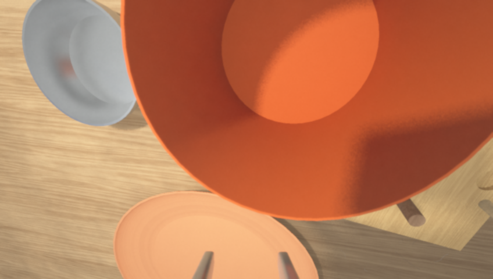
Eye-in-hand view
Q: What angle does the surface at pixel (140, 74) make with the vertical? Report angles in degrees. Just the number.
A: 0
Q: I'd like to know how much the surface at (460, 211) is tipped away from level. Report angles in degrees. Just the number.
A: 0
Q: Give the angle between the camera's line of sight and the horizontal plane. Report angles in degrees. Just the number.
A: 65
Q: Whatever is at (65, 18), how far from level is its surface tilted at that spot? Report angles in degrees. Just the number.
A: 60
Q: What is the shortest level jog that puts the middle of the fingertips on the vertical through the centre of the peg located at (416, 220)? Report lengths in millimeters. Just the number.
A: 111
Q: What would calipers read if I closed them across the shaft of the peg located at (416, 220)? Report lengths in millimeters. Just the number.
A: 11
